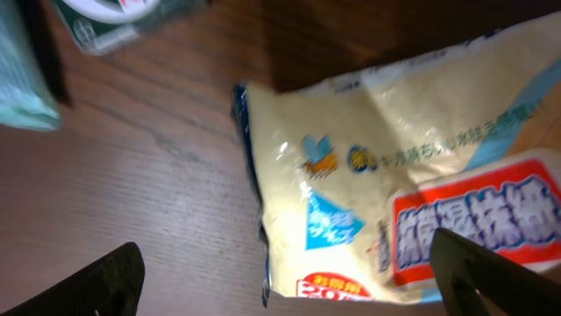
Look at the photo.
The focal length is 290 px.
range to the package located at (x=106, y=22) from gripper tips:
121 mm
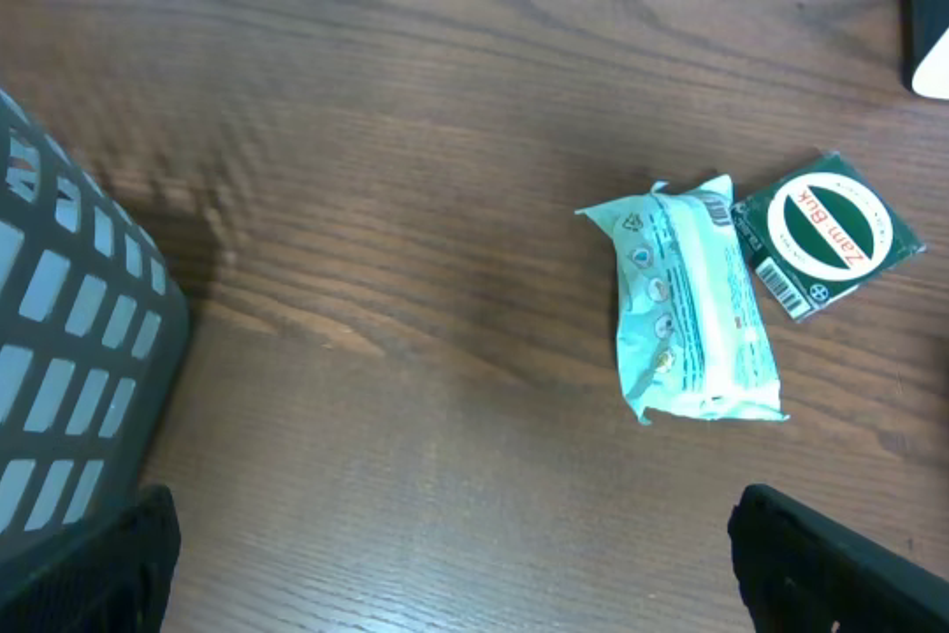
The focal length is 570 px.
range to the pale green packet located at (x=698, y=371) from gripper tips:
187 mm
